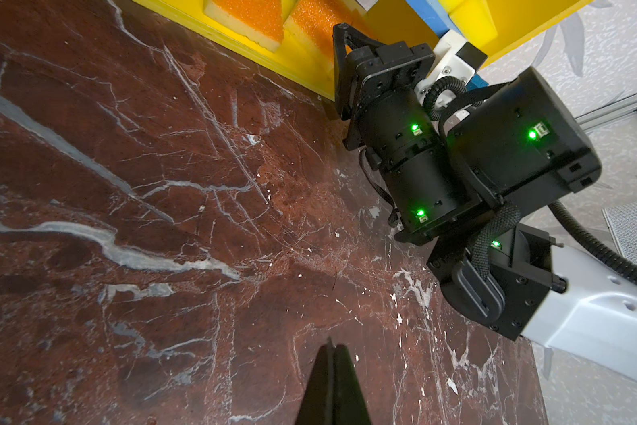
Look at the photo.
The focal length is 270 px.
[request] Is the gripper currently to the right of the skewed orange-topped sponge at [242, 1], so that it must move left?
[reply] Yes
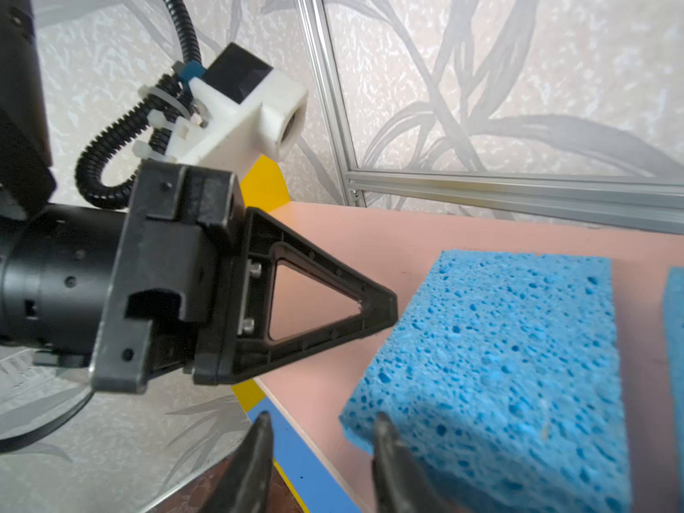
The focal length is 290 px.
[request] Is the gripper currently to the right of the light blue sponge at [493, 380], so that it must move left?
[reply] No
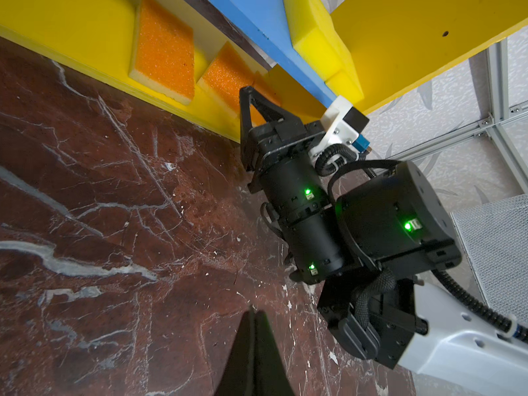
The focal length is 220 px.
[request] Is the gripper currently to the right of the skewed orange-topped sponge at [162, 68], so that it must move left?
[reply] Yes
